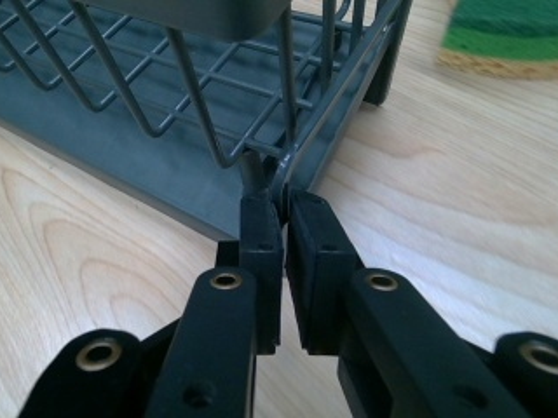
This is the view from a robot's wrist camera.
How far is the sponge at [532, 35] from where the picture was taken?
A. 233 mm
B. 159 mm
B
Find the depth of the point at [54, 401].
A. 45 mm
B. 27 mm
A
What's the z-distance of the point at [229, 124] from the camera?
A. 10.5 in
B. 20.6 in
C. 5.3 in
C
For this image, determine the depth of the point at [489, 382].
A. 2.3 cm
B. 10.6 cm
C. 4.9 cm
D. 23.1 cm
C
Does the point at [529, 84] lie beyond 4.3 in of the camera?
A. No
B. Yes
B
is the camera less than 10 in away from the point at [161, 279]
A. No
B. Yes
B
